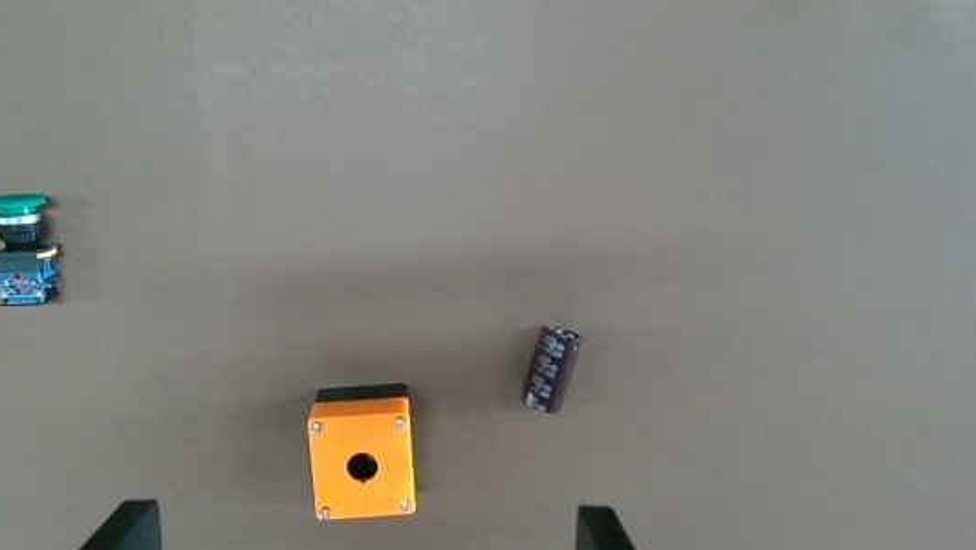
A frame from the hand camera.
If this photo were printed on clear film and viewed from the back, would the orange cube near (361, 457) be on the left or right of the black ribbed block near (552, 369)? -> right
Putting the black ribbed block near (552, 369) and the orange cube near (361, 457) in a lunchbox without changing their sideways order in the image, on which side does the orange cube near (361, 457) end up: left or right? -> left
